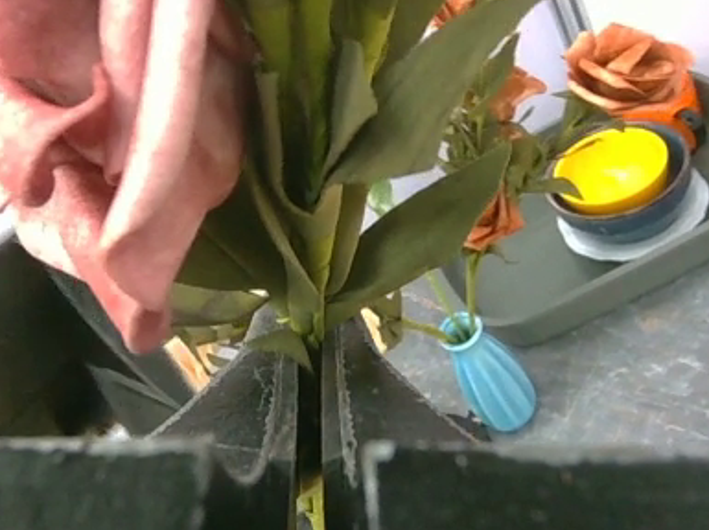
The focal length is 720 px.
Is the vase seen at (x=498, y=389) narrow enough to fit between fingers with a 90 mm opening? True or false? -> true
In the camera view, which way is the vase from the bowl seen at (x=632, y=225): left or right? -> left
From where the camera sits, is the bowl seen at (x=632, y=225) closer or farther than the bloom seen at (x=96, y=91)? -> farther
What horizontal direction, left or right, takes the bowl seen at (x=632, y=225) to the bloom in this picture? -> left
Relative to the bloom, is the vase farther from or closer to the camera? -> farther
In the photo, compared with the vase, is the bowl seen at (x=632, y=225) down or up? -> up
